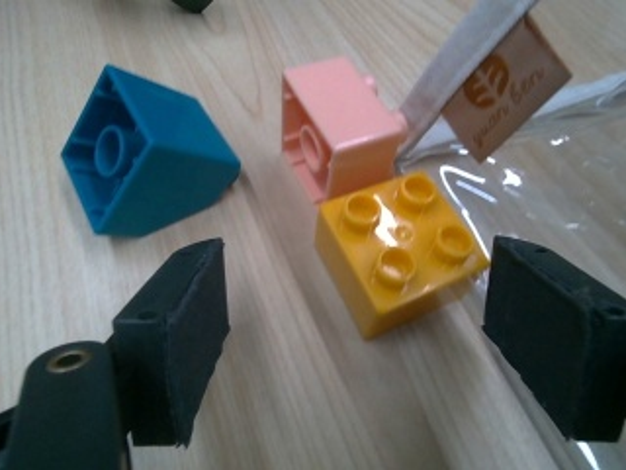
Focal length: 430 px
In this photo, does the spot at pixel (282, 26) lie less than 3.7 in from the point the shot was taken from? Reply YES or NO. NO
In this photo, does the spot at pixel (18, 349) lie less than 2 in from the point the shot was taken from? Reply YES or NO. NO
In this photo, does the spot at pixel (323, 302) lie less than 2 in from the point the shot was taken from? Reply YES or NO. NO
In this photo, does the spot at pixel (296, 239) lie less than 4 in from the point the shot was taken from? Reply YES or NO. NO
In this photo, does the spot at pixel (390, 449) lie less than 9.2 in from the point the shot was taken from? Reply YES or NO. YES
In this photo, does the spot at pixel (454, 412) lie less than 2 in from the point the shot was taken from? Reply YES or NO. NO
